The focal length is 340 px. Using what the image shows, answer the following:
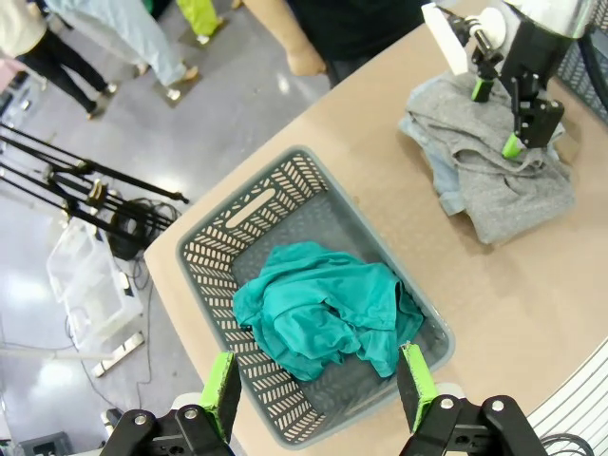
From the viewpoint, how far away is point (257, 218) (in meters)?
0.493

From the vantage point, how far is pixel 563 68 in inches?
15.73

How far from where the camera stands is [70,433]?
1.698m

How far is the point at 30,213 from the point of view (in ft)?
7.834

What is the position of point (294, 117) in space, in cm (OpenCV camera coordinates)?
(-4.4, -56.0, 163.8)

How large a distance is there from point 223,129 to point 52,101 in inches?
102.82

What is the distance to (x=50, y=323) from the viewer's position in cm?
196.6

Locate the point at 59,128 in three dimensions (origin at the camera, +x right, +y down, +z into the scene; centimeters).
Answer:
(-227.2, -95.4, 254.5)

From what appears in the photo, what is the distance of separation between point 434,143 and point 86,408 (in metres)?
2.382

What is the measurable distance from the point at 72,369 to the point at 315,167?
7.542 ft

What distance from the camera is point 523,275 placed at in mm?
398

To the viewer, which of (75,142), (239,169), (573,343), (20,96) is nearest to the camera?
(573,343)

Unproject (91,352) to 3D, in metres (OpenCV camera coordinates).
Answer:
(-1.258, 0.726, 1.692)

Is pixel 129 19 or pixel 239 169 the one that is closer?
pixel 239 169

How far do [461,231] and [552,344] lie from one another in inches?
8.27

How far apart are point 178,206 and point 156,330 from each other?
660 millimetres

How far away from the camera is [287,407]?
15.60 inches

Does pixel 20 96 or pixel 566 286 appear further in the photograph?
pixel 20 96

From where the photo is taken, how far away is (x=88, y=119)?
2.358 meters

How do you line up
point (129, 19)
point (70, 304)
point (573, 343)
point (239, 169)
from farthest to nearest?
point (70, 304)
point (129, 19)
point (239, 169)
point (573, 343)

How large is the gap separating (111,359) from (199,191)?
3.563 feet

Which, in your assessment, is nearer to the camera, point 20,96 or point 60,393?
point 60,393

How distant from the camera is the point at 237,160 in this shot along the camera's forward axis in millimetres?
1696
